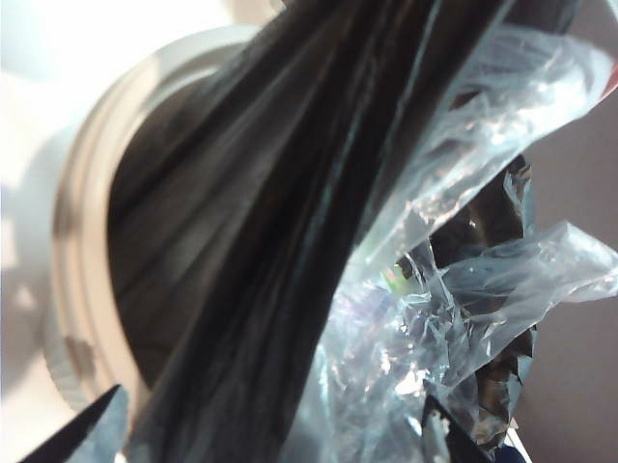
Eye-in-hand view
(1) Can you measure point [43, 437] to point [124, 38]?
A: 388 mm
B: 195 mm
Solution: A
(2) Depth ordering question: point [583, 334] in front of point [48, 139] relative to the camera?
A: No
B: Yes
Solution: A
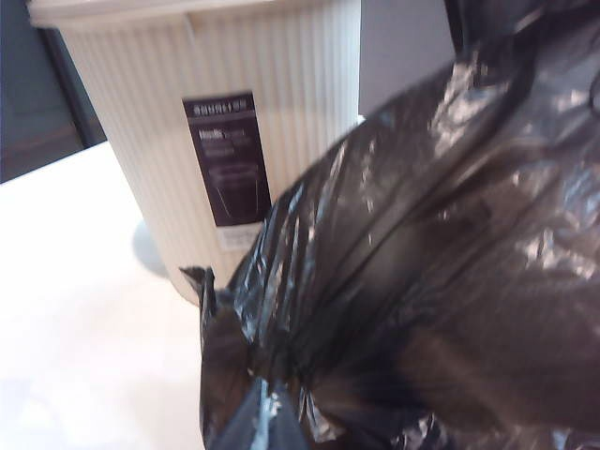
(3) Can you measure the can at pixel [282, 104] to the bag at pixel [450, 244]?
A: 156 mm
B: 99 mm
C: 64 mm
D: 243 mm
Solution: A
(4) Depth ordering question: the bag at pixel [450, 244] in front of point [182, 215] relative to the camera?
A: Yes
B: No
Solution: A
